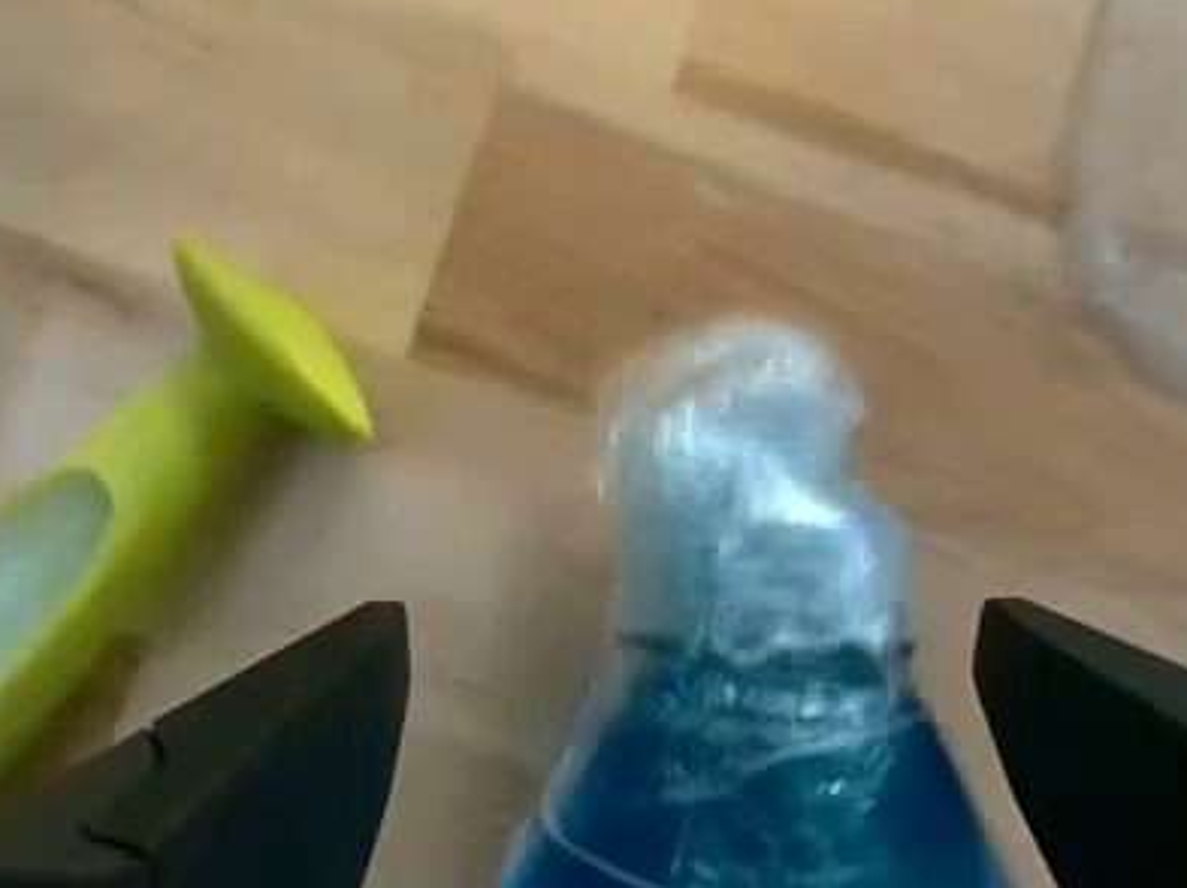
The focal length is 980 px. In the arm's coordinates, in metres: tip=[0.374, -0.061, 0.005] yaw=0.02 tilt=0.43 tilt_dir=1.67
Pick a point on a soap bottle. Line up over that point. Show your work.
Soap bottle: at (750, 741)
Going straight down, the gripper lands at: (709, 627)
Error right in the image ≈ 0.005 m
Error up in the image ≈ -0.012 m
Image right, in the arm's axes = (cos(yaw), sin(yaw)) = (cos(0.02), sin(0.02)) = (1.000, 0.020)
Image up, in the arm's axes = (-sin(yaw), cos(yaw)) = (-0.020, 1.000)
Move = error right · image right + error up · image up = 0.005 · (1.000, 0.020) + (-0.012) · (-0.020, 1.000) = (0.005, -0.012) m
New position = tip + move = (0.374, -0.061) + (0.005, -0.012) = (0.379, -0.073) m
Distance to move = √(0.005² + (-0.012)²) = 0.013 m
Already lined up (within 0.02 m)? 0.013 < 0.02, so yes
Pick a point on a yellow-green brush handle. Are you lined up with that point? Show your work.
Yellow-green brush handle: at (25, 650)
Going straight down, the gripper lands at: (709, 627)
Error right in the image ≈ -0.076 m
Error up in the image ≈ -0.002 m
Image right, in the arm's axes = (cos(yaw), sin(yaw)) = (cos(0.02), sin(0.02)) = (1.000, 0.020)
Image up, in the arm's axes = (-sin(yaw), cos(yaw)) = (-0.020, 1.000)
Move = error right · image right + error up · image up = -0.076 · (1.000, 0.020) + (-0.002) · (-0.020, 1.000) = (-0.076, -0.004) m
New position = tip + move = (0.374, -0.061) + (-0.076, -0.004) = (0.298, -0.065) m
Distance to move = √((-0.076)² + (-0.004)²) = 0.076 m
Lined up (within 0.02 m)? 0.076 ≥ 0.02, so no
